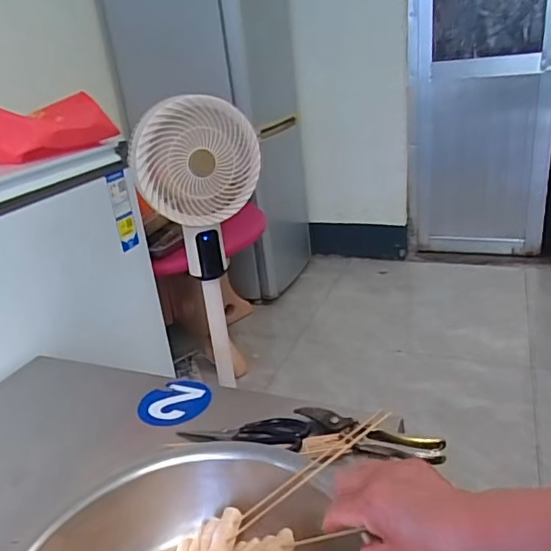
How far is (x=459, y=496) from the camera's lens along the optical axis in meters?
0.384

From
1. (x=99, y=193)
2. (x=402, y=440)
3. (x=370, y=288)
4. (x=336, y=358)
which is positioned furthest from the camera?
(x=370, y=288)

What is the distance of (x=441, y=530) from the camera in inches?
14.64

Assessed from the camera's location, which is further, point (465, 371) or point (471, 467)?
point (465, 371)

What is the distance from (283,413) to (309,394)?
0.954 meters

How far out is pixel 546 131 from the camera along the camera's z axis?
2.419m

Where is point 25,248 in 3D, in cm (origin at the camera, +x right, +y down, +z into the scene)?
(-50.3, -5.3, 105.0)

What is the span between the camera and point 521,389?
1607 millimetres

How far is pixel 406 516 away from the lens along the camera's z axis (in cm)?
38.0

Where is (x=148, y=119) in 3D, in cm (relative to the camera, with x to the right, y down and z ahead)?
(-22.0, -27.0, 90.4)

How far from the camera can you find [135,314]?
141.6 centimetres

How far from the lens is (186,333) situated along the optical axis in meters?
2.030

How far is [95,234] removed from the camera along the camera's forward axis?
122.5cm

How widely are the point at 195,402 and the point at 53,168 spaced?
23.11 inches

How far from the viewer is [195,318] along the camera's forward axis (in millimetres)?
1926

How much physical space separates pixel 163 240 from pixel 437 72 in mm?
1348

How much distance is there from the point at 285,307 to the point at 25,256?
139.3 centimetres

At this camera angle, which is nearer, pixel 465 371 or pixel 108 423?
pixel 108 423

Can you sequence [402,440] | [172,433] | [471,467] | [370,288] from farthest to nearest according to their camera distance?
[370,288], [471,467], [172,433], [402,440]

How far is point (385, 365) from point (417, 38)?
1251 millimetres

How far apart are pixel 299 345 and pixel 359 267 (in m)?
0.701

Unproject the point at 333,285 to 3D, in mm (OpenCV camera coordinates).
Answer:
(274, 46, 2457)

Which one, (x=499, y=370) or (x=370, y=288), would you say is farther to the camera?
(x=370, y=288)
